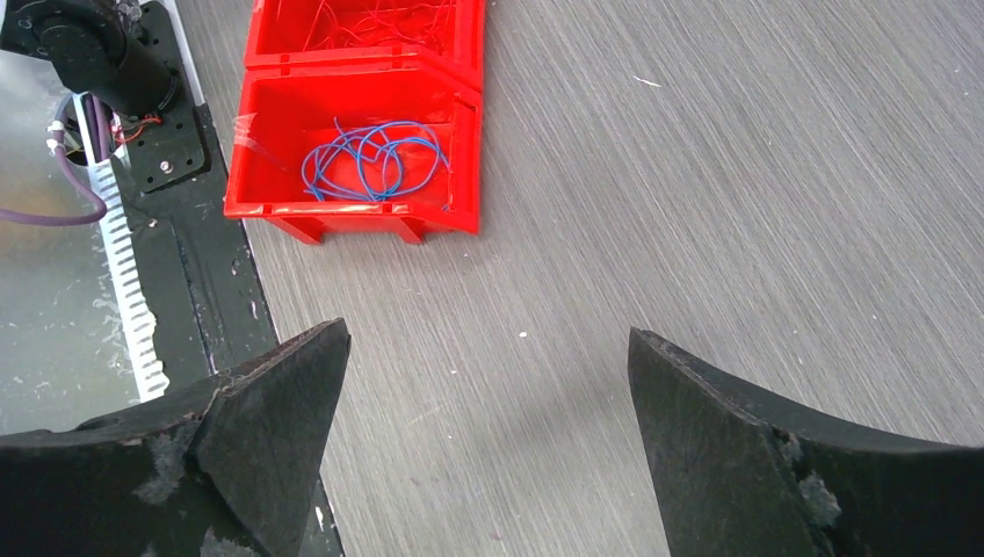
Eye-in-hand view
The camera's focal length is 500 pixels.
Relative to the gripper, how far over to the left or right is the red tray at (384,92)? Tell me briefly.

From here, 8.6 centimetres left.

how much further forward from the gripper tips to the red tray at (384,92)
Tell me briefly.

I'd say 28.7 centimetres.

